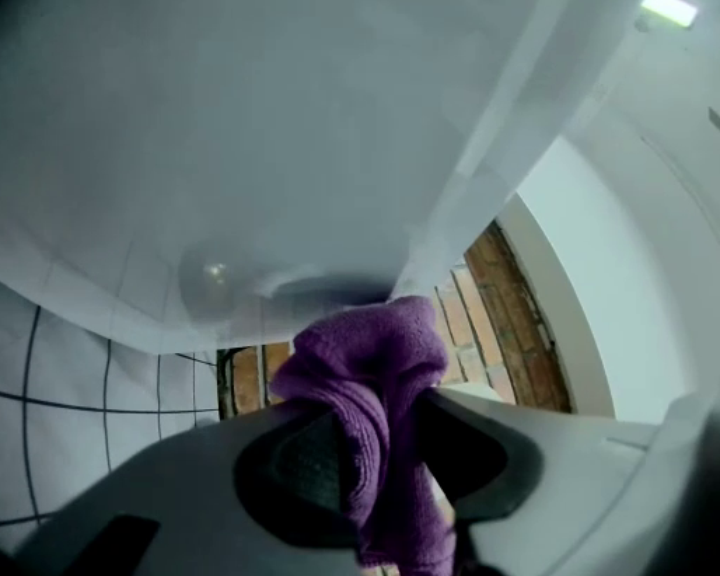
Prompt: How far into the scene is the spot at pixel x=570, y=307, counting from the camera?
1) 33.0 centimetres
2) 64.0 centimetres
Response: 1) 33.0 centimetres

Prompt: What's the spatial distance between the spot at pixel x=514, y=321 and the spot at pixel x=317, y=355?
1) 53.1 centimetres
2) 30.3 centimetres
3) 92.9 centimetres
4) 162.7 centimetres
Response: 1) 53.1 centimetres

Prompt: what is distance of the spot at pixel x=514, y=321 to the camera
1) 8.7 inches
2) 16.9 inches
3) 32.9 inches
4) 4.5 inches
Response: 2) 16.9 inches

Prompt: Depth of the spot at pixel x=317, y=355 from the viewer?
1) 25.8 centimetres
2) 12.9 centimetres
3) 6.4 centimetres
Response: 3) 6.4 centimetres

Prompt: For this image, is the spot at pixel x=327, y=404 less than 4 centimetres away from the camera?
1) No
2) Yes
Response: 1) No

